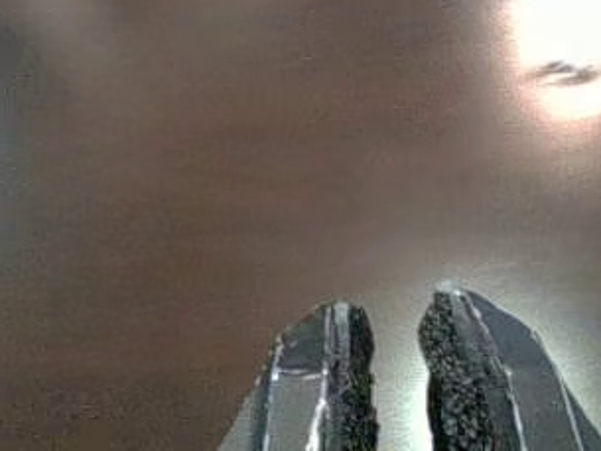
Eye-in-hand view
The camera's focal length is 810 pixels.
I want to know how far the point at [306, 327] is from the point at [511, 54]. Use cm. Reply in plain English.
The segment joining the point at [306, 327] and the point at [511, 54] has a length of 31.5 cm.

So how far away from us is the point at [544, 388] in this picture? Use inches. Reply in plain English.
Seen from the camera, the point at [544, 388] lies at a depth of 3.2 in.

